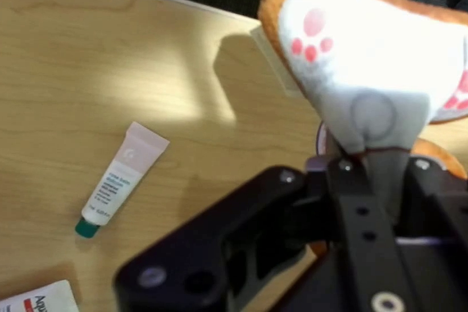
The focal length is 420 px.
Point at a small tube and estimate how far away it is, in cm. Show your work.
Location: (144, 146)
Edge pixels: (82, 236), (151, 131)
Span in the image = sqrt((151 - 82)^2 + (236 - 131)^2) = 126 px
Actual span: about 7.0 cm
Distance from the camera = focal length * actual span / span in the image = 420 * 7.0 / 126 = 23.3 cm
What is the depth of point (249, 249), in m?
0.107
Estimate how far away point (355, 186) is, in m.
0.114
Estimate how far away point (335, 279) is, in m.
0.084
